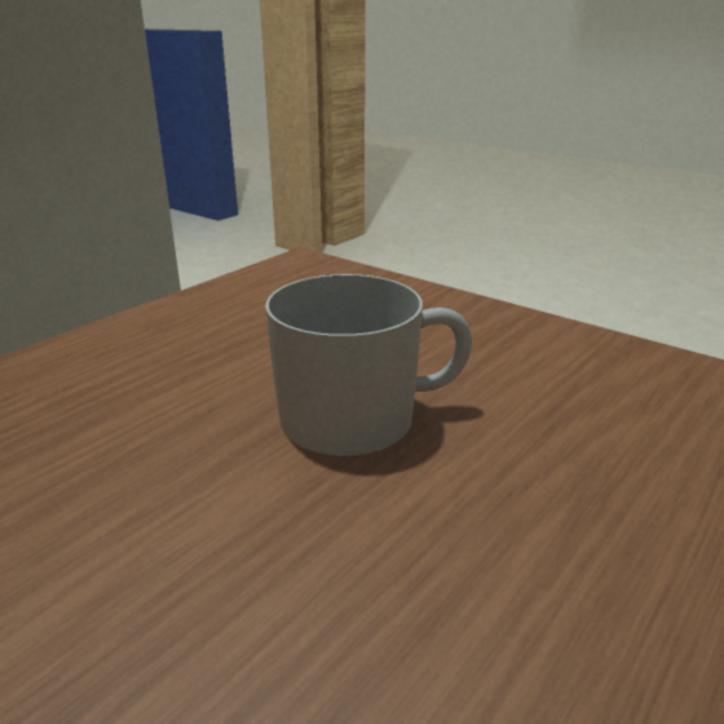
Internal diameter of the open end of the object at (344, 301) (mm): 87
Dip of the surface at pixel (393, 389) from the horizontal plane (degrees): 87
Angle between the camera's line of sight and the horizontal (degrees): 28
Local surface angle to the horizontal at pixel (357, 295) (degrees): 89
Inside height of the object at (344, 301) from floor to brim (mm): 75
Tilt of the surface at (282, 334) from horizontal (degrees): 89
